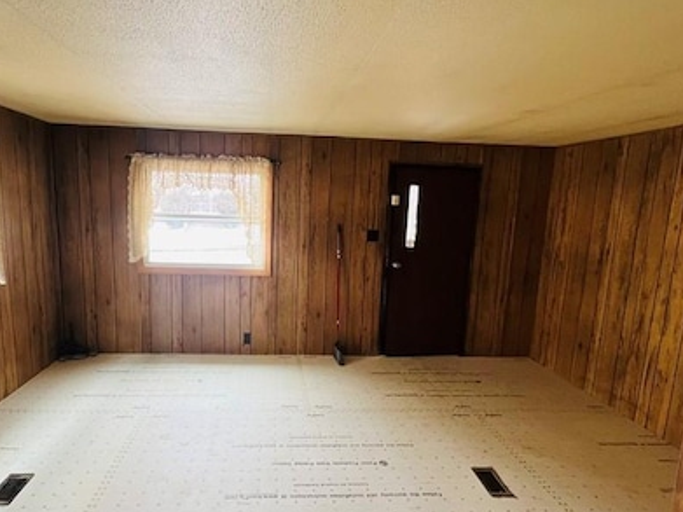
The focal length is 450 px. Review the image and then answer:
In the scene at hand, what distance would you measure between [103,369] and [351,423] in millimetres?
2186

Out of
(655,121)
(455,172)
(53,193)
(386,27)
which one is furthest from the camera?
(455,172)

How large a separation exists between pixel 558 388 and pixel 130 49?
3.89 meters

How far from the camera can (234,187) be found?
155 inches

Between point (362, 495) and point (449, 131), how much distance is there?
2.69 meters

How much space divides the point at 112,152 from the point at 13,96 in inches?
45.5

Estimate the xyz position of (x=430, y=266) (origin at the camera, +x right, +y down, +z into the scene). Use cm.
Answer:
(83, 12, 441)

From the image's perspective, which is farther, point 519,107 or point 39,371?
point 39,371

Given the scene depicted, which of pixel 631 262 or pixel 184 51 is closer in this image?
pixel 184 51

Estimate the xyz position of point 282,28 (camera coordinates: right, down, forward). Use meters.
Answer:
(-0.20, -0.73, 1.48)

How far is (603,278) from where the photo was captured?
12.3 ft

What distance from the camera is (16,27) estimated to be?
1472 mm

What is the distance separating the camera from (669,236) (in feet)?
10.4

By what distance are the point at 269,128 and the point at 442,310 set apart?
2.37 metres

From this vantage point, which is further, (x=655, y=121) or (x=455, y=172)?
(x=455, y=172)

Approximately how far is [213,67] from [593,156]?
10.9ft

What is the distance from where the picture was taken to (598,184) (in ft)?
12.7

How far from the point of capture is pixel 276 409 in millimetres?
3131

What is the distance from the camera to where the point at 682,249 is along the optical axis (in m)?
3.07

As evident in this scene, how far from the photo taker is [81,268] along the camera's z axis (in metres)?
3.86

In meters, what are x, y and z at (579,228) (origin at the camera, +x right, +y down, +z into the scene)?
(2.02, -0.23, 4.09)

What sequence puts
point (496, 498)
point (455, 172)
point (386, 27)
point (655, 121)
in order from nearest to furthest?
point (386, 27)
point (496, 498)
point (655, 121)
point (455, 172)

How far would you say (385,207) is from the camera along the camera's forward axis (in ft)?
14.0
